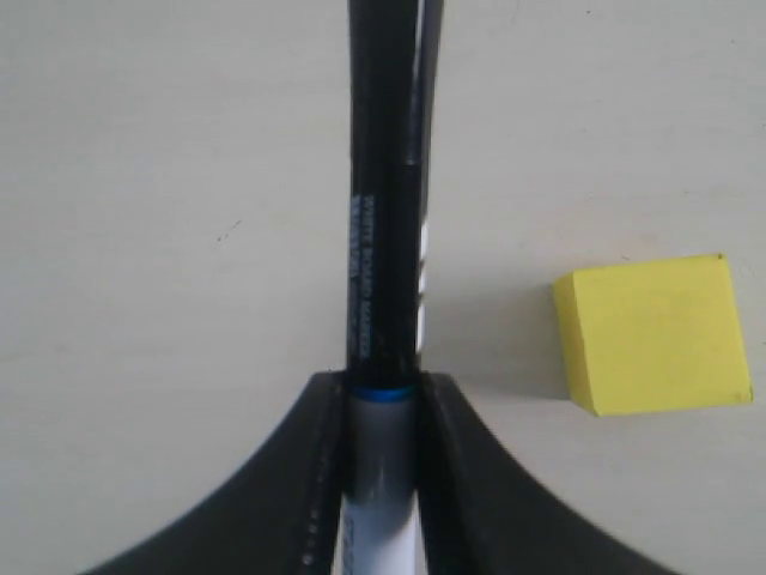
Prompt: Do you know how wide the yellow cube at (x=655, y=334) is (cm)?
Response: 7.6 cm.

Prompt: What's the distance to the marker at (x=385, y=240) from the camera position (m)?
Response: 0.100 m.

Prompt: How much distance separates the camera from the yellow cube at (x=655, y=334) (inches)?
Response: 9.6 in.

